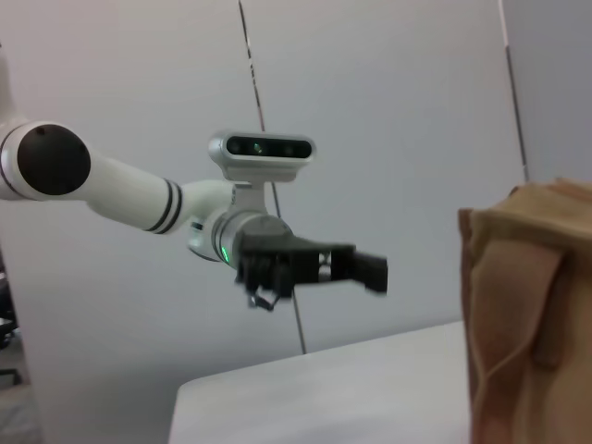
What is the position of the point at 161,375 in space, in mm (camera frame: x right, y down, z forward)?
(-217, 234, 868)

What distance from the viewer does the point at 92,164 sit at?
48.0cm

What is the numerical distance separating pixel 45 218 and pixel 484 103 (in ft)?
2.308

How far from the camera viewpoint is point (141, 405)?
0.867m

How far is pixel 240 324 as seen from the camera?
880 millimetres

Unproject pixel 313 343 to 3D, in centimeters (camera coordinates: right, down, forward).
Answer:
(1.7, 19.4, 90.4)

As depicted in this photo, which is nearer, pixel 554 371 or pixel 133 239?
pixel 554 371

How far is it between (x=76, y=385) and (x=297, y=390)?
0.361m

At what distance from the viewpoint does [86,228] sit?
83.5cm

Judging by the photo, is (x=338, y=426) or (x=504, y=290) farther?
(x=338, y=426)

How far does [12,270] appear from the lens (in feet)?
2.704

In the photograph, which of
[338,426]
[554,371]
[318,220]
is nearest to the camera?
[554,371]

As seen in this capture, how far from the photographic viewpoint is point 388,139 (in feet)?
2.953

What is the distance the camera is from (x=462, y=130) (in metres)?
0.917

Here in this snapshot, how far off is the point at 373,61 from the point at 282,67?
145 millimetres

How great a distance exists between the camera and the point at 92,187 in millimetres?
484

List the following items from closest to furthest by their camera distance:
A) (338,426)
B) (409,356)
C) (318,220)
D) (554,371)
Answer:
(554,371), (338,426), (409,356), (318,220)

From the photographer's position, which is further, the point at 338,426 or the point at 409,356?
the point at 409,356

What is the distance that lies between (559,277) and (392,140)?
0.646m

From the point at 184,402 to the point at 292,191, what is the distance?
348mm

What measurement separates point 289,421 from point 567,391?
407 mm

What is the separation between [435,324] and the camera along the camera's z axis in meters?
0.934

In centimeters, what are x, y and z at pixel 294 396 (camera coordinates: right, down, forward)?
(-1.0, 21.5, 69.9)
